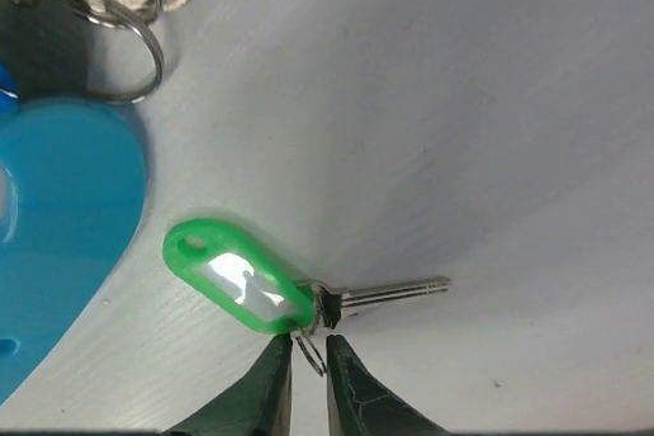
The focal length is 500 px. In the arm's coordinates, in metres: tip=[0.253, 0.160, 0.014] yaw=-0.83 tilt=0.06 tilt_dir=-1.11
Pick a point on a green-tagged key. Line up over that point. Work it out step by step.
Green-tagged key: pixel (252, 280)
Going straight down, the gripper lands at: (308, 332)
Error right in the picture ~ -0.015 m
Error up in the picture ~ 0.027 m
Picture right, in the arm's axes = (cos(yaw), sin(yaw)) = (cos(-0.83), sin(-0.83)) = (0.675, -0.738)
Picture up, in the arm's axes = (-sin(yaw), cos(yaw)) = (0.738, 0.675)
Move = error right * picture right + error up * picture up = -0.015 * (0.675, -0.738) + 0.027 * (0.738, 0.675) = (0.010, 0.029) m
Goal = tip + move = (0.253, 0.160) + (0.010, 0.029) = (0.263, 0.189) m
Length of the move = sqrt(0.010**2 + 0.029**2) = 0.031 m
Lined up before the move (within 0.02 m)? 0.031 >= 0.02, so no
